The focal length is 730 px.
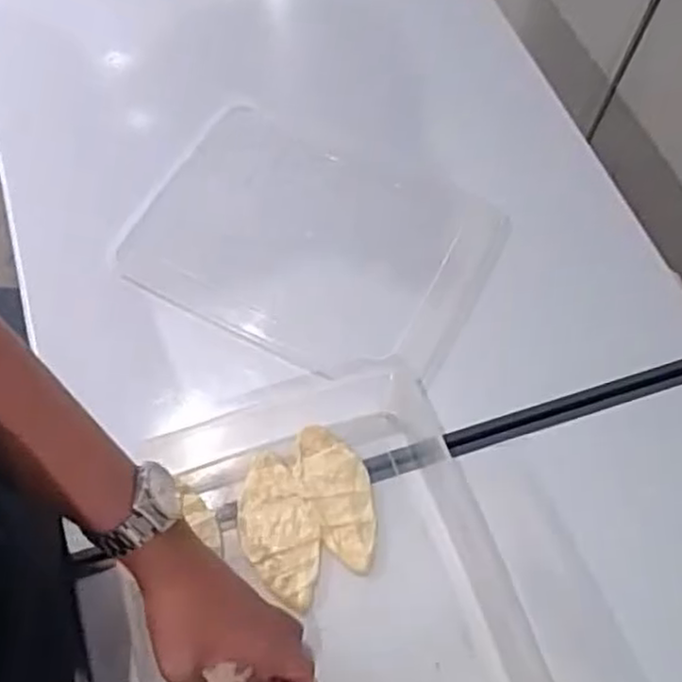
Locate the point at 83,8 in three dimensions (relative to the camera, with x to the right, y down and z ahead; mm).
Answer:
(-367, -475, 1052)

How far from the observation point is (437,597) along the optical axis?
618 millimetres

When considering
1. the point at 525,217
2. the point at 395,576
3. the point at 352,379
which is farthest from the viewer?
the point at 525,217

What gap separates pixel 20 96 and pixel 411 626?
964mm

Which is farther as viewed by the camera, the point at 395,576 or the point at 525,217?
the point at 525,217

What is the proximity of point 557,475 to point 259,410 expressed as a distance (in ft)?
0.955

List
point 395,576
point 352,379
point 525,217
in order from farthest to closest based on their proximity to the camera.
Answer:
point 525,217, point 352,379, point 395,576

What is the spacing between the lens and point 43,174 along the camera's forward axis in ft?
3.900

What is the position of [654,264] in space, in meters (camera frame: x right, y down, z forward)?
(0.385, -0.094, 0.902)

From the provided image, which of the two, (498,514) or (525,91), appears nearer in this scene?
(498,514)

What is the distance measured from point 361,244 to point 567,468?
1.055ft

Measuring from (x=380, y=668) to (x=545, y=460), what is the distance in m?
0.246

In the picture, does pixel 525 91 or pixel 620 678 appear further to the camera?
pixel 525 91

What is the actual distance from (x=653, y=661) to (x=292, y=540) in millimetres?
335

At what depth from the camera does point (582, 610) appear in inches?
25.97

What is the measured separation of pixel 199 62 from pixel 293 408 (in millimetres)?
668

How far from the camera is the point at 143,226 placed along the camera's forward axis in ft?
2.621

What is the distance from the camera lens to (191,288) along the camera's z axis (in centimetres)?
77.3

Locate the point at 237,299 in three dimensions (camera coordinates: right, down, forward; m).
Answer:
(-0.109, -0.043, 0.766)

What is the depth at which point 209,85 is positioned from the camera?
3.754ft

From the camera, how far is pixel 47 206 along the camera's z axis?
1214mm

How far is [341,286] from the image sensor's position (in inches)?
30.52

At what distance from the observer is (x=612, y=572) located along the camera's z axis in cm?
66.7
